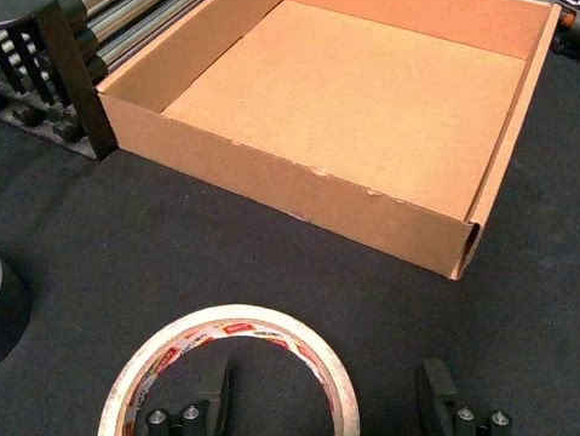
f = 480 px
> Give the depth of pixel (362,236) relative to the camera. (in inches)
Estimated at 8.7 in.
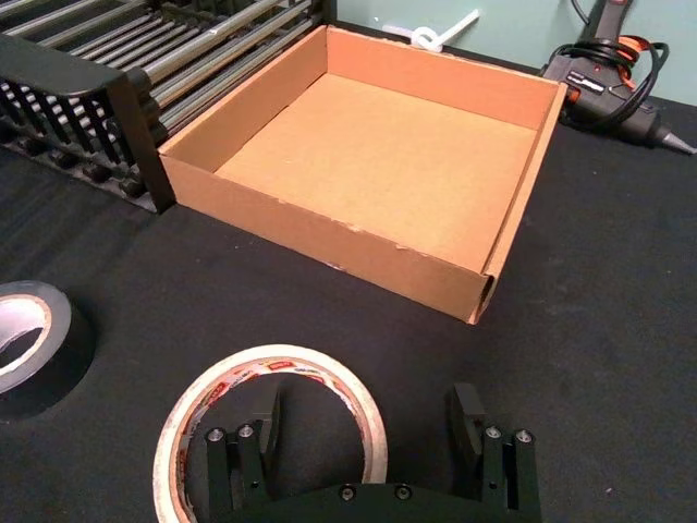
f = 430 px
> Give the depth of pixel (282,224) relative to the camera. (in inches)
Estimated at 9.3 in.
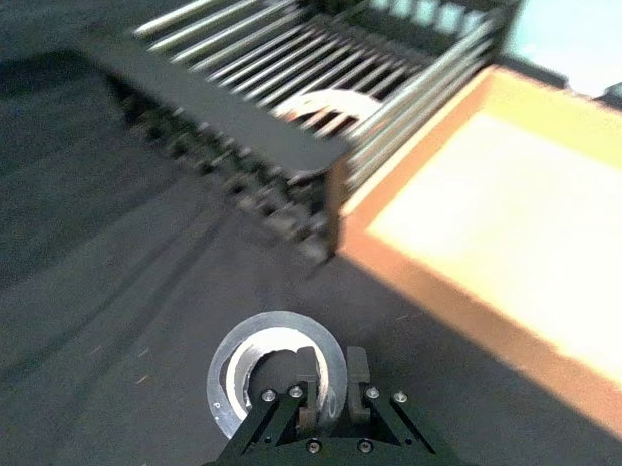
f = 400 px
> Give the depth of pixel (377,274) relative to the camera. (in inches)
Estimated at 9.5 in.
